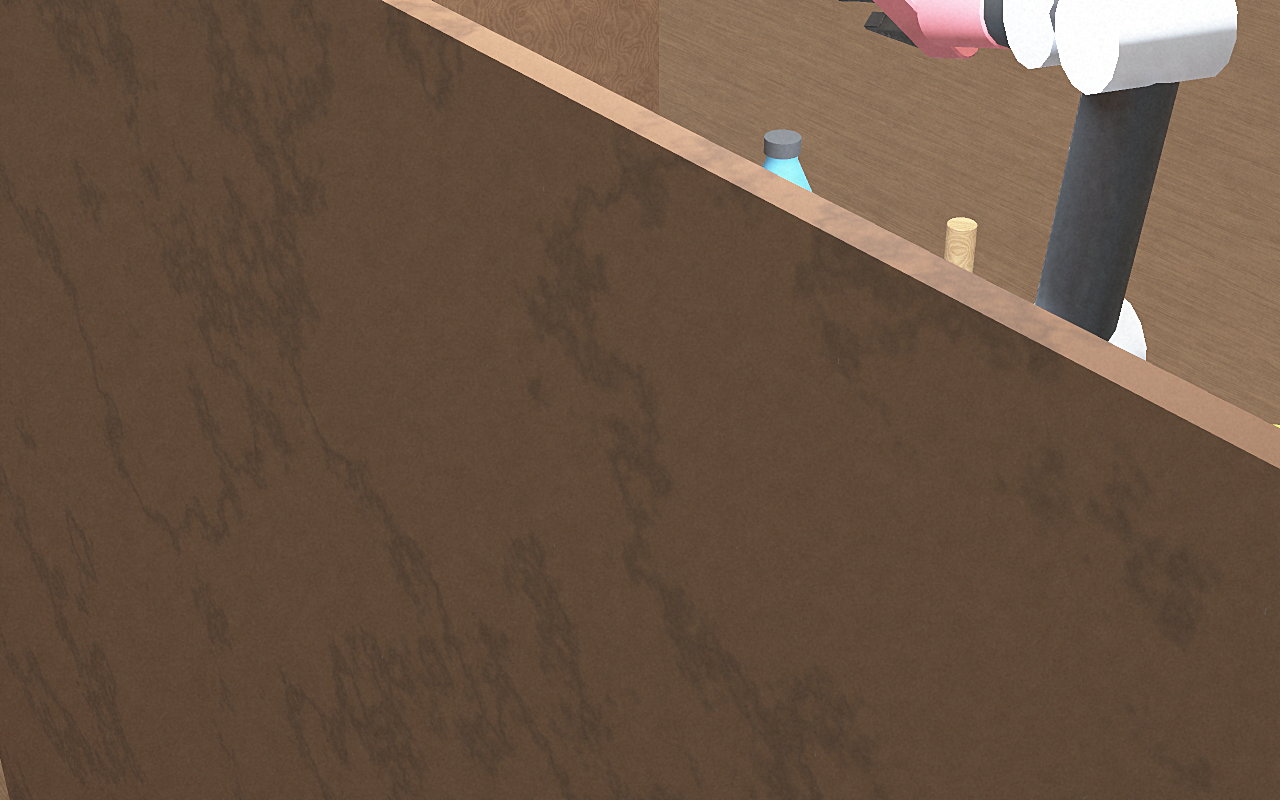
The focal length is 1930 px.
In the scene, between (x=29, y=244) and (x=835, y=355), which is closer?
(x=835, y=355)

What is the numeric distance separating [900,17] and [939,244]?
2.308 metres

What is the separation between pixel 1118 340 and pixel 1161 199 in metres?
2.778

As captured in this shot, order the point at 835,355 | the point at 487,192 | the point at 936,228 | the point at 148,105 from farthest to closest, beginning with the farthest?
1. the point at 936,228
2. the point at 148,105
3. the point at 487,192
4. the point at 835,355

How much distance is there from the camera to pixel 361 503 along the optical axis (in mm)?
1212

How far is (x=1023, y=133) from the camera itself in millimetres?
4298

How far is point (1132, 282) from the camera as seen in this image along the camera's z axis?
368.3 centimetres

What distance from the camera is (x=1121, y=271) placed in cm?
130.6

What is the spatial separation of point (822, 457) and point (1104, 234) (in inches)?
21.70

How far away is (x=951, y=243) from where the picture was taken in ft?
5.542

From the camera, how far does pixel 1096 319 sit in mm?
1327

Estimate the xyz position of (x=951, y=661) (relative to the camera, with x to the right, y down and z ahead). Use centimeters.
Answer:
(12.5, 10.5, 77.4)

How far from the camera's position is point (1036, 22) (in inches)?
54.92

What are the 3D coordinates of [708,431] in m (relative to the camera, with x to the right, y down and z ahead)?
(0.031, 0.014, 0.864)

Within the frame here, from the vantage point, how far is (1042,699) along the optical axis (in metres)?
0.735

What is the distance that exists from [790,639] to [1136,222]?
1.783ft

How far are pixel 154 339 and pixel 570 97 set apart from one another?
25.89 inches

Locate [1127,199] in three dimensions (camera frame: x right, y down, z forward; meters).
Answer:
(0.320, -0.132, 1.264)

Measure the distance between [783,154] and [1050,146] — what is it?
2.834 meters

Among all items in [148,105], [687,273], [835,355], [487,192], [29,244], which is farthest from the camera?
[29,244]

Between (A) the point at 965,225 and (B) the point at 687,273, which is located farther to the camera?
(A) the point at 965,225

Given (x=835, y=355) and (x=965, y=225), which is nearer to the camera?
(x=835, y=355)

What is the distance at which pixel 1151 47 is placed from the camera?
117.8 cm
